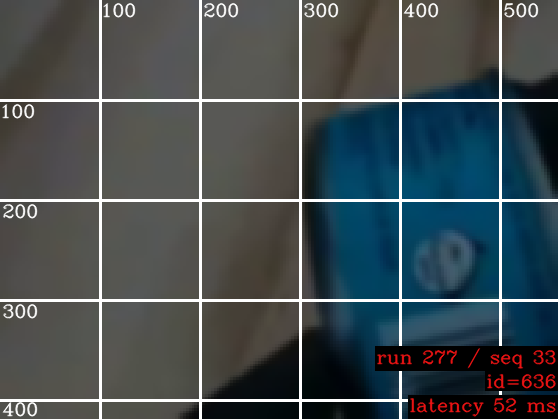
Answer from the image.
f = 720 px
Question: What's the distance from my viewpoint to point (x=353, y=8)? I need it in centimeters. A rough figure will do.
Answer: ~43 centimeters

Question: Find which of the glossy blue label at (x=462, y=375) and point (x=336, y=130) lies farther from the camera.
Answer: point (x=336, y=130)

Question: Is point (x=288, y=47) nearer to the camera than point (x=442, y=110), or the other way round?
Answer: point (x=442, y=110)

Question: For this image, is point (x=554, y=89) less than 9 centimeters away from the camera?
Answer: no

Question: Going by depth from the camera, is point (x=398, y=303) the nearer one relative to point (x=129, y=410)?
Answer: yes

